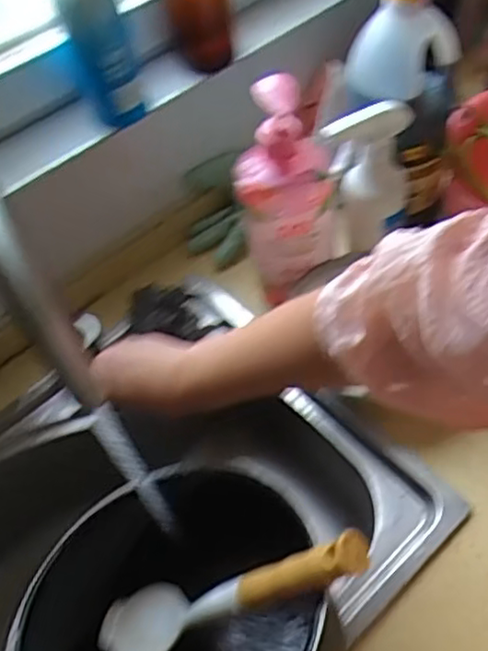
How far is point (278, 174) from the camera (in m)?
0.633
